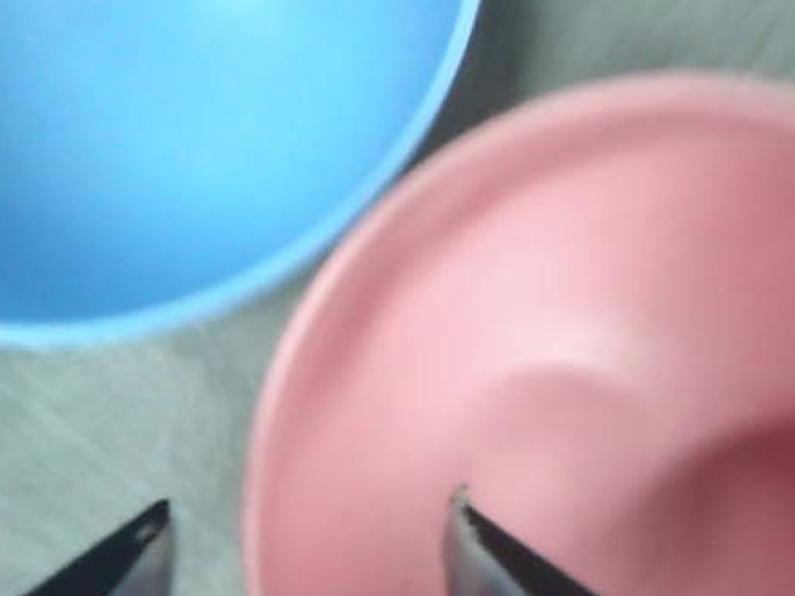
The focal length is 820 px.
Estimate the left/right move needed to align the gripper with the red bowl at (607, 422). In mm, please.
right: 69
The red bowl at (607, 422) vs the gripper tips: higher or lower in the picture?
higher
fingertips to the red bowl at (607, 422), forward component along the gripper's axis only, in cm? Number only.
5.8
